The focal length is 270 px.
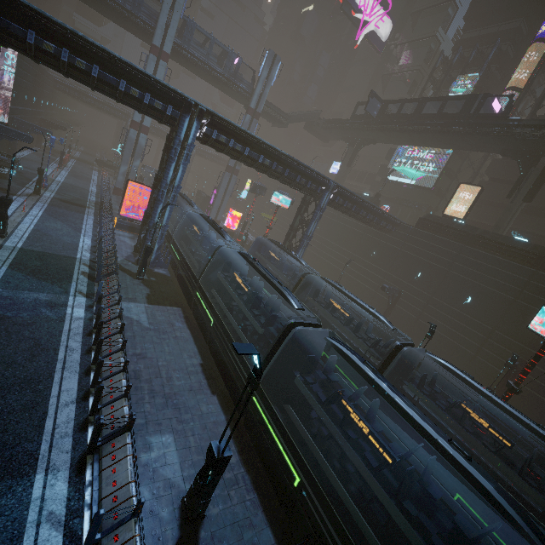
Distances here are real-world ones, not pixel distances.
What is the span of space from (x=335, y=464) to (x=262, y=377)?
3.75 m

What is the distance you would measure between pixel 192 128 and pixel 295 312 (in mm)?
14422

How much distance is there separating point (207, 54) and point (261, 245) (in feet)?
98.0

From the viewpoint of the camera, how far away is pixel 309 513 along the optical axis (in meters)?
7.65

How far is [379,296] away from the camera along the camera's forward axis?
33844 mm

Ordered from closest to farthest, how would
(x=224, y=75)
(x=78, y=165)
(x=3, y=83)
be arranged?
(x=3, y=83) < (x=224, y=75) < (x=78, y=165)

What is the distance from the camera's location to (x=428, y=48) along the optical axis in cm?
5253

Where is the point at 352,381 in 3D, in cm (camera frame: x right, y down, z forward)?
(433, 595, 1483)

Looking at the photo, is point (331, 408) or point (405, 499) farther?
point (331, 408)

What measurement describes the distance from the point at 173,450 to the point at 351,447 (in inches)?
228

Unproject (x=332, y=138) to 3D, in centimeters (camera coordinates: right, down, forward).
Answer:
(1181, -2638, 5359)

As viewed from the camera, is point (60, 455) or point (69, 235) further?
point (69, 235)

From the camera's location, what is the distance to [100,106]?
53.2m

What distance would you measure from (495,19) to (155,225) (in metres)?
57.5

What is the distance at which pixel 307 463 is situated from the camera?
26.3 ft

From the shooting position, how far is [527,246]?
79.5 feet

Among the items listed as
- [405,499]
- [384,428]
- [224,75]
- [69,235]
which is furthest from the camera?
[224,75]

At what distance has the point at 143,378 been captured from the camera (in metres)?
11.2

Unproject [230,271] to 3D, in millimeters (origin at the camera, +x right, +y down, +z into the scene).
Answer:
(-2693, -82, 17406)

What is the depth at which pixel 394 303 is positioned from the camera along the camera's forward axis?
3170 cm

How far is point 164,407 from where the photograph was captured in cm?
1038

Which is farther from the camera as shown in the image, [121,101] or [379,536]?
[121,101]

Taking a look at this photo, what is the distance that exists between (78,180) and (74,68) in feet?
91.6
